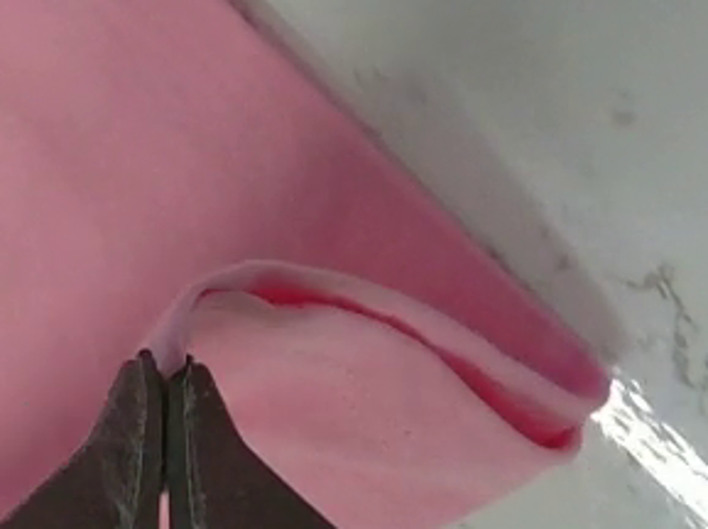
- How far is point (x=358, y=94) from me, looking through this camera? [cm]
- It's about 19.4 cm away.
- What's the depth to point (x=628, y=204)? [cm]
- It's roughly 18.1 cm from the lens.
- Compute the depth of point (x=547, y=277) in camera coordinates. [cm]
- About 19.2 cm.
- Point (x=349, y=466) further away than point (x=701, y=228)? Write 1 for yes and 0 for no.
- 1
